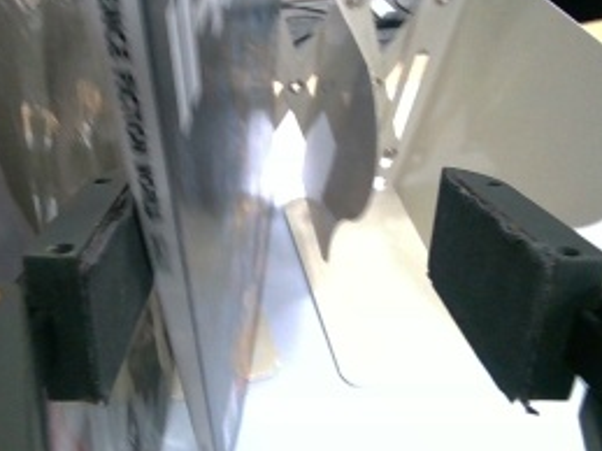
Is the distance from the camera to the spot at 521,238 greater than the distance to the spot at 512,82? Answer yes or no.
Answer:
no
How far does the camera sit from the spot at 182,417 in centimetres? Answer in a sentence.
Answer:
In camera coordinates, the spot at 182,417 has a depth of 25.6 cm.
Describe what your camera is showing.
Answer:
Two black gripper pads flank a shiny, reflective item with dark lettering on its narrow edge, with cream-coloured panels and a bright white surface behind it.
How much farther away does the spot at 459,122 sit than the spot at 335,24 in centimetres? Answer in a sentence.
Answer:
The offset in depth of the spot at 459,122 relative to the spot at 335,24 is 4.3 cm.
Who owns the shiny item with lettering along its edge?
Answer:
I can't tell from the photo who owns it.
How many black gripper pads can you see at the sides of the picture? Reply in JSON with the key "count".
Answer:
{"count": 2}
Depth reading at the spot at 424,49 in centimetres? Answer in a sentence.
Answer:
The z-distance from the camera to the spot at 424,49 is 29.1 cm.
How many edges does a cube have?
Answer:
Twelve edges
